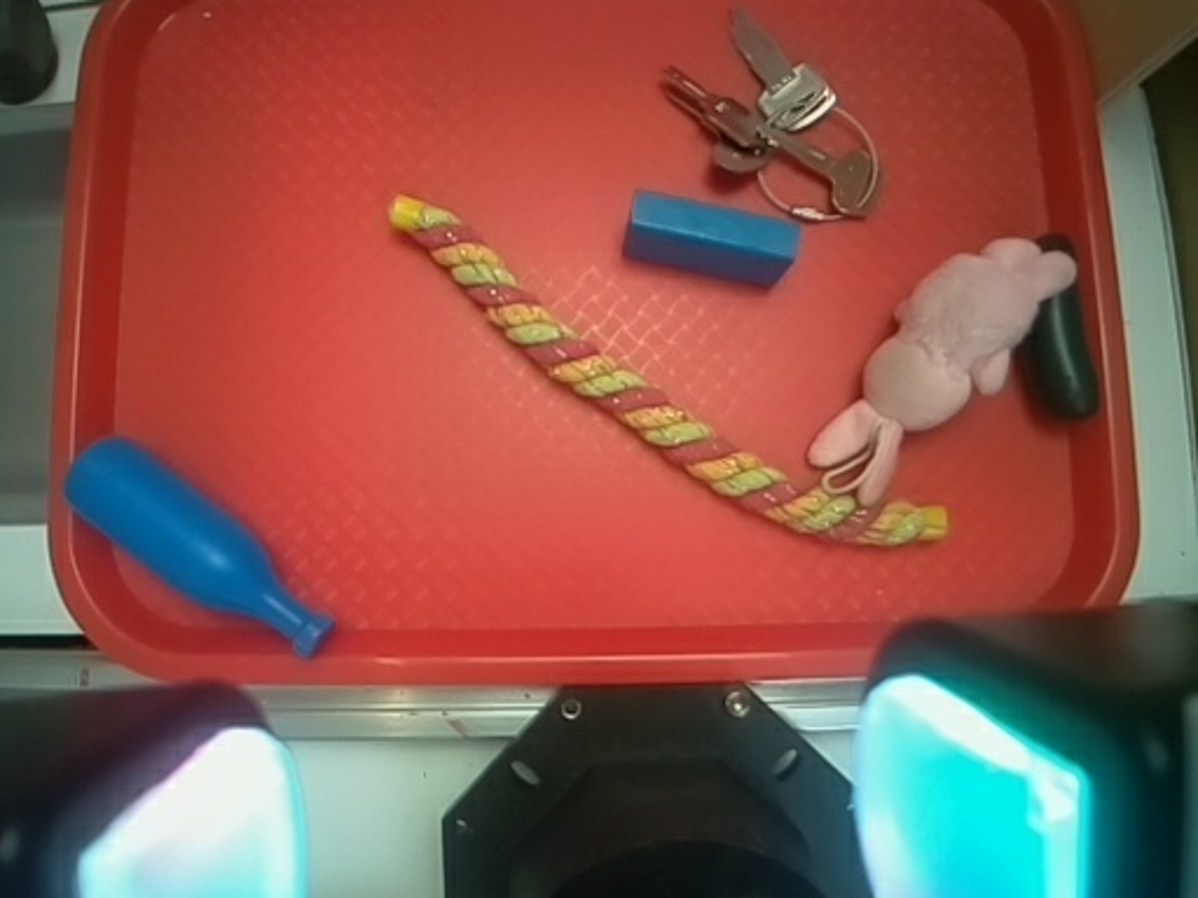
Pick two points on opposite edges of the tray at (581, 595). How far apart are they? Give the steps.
Actual span ≈ 41.3 cm
Edge pixels: (59, 307), (1117, 296)
Span in pixels = √((1117 − 59)² + (307 − 296)²) = 1058 px
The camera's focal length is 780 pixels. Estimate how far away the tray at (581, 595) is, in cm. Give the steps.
Depth = focal length × actual span / span in pixels = 780 × 41.3 / 1058 = 30.4 cm
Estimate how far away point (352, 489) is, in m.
0.296
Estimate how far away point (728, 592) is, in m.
0.295
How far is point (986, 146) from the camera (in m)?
0.315
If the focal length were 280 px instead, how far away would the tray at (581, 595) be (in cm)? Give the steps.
Depth = focal length × actual span / span in pixels = 280 × 41.3 / 1058 = 10.9 cm
